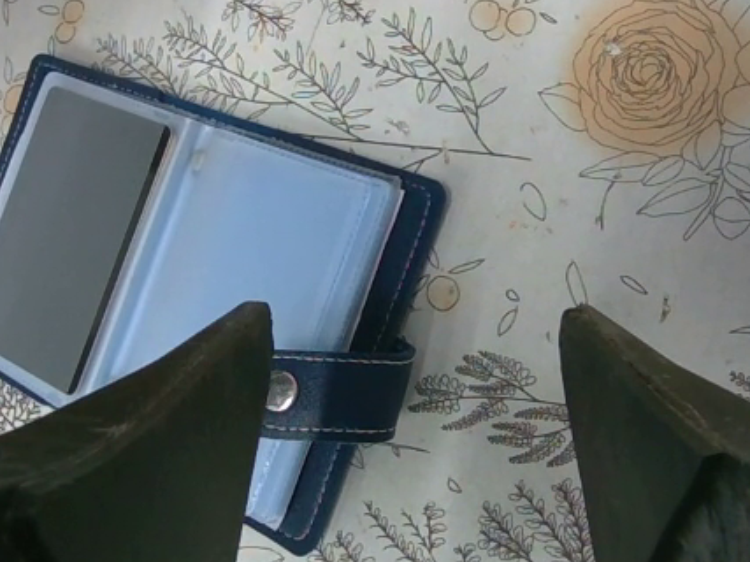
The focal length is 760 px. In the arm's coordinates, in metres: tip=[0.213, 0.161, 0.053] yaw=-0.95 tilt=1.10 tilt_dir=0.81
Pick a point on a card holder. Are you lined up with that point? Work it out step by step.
Card holder: at (341, 413)
Where the gripper would land if lowered vertically: (486, 336)
Offset right in the picture ≈ -0.031 m
Offset up in the picture ≈ -0.019 m
Picture right, in the arm's axes = (cos(yaw), sin(yaw)) = (cos(-0.95), sin(-0.95)) = (0.582, -0.813)
Picture up, in the arm's axes = (-sin(yaw), cos(yaw)) = (0.813, 0.582)
Move = offset right × picture right + offset up × picture up = -0.031 × (0.582, -0.813) + (-0.019) × (0.813, 0.582) = (-0.033, 0.014) m
Target = tip + move = (0.213, 0.161) + (-0.033, 0.014) = (0.180, 0.175) m
Distance to move = √((-0.033)² + 0.014²) = 0.036 m
Lined up (within 0.02 m)? 0.036 ≥ 0.02, so no
